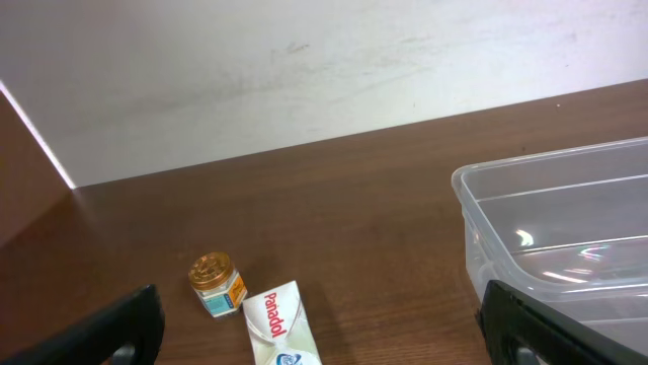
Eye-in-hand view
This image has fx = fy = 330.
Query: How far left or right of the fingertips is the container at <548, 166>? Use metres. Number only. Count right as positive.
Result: 0.179
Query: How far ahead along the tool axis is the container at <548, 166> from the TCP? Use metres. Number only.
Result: 0.171
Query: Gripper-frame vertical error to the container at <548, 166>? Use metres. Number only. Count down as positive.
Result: 0.031
